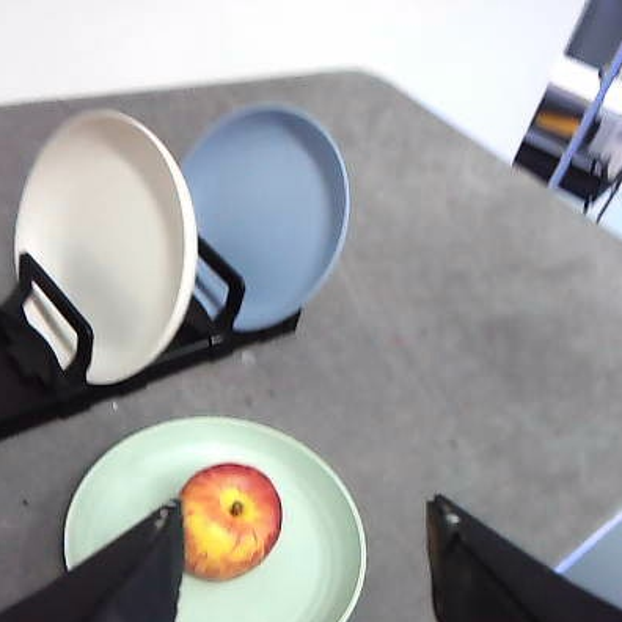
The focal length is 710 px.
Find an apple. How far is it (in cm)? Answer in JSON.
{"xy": [230, 501], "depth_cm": 45.2}
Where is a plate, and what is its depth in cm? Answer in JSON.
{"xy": [104, 219], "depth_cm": 55.5}
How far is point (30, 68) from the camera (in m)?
0.83
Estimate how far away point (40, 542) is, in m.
0.47
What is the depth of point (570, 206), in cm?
100.5
